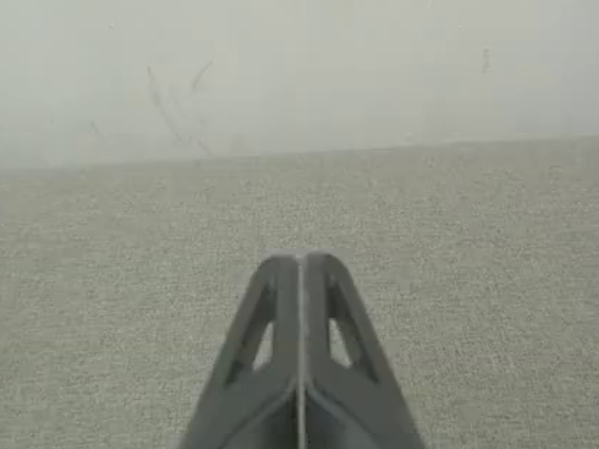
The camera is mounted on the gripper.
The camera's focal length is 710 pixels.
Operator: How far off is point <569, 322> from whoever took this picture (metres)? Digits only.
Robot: 0.299
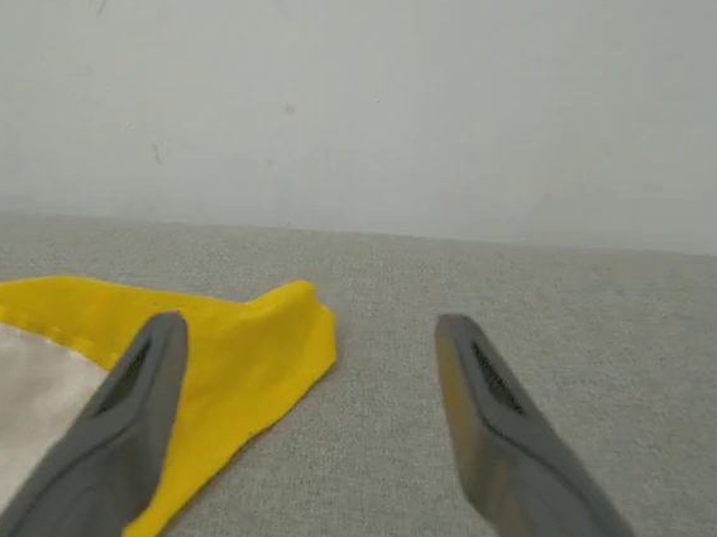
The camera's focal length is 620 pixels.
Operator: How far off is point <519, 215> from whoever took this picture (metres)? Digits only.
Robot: 0.584
